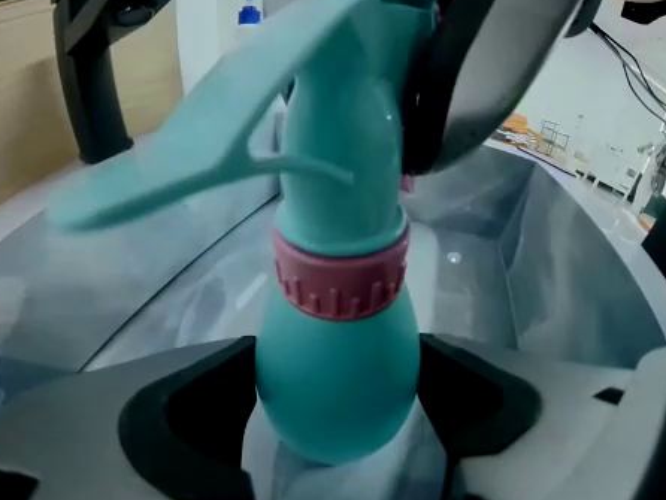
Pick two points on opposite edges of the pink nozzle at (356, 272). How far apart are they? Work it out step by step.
True span ≈ 3.3 cm
Endpoints: (278, 276), (403, 271)
Apparent span = sqrt((403 - 278)^2 + (276 - 271)^2) = 125 px
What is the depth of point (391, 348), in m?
0.060
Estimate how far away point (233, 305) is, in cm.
20.2
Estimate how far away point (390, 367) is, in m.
0.061
